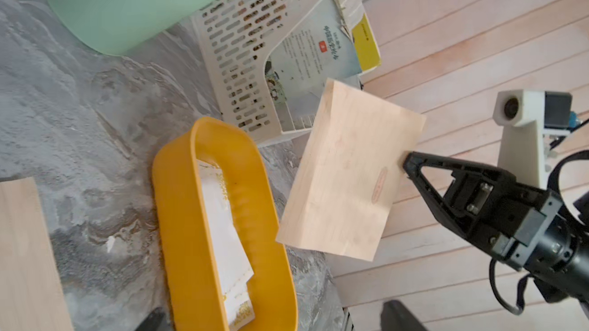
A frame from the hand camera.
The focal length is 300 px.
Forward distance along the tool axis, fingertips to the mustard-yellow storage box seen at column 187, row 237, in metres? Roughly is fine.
0.14 metres

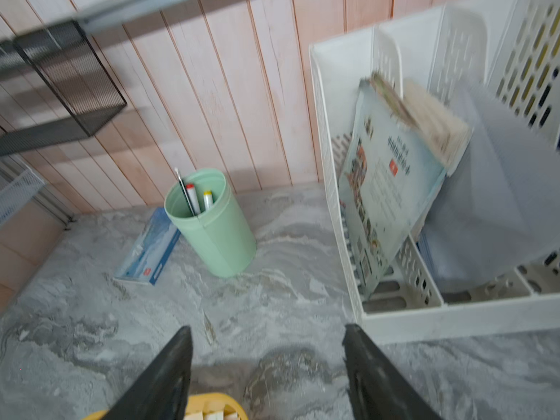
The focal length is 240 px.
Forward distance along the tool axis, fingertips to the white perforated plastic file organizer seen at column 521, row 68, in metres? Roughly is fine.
0.27 metres

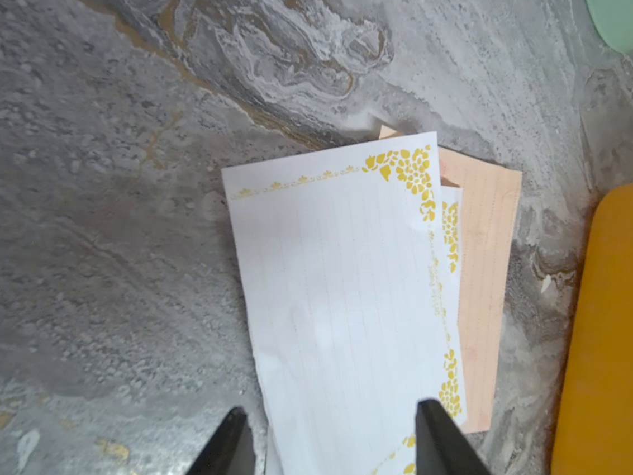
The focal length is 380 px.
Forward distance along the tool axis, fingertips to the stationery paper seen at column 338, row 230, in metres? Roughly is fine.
0.07 metres

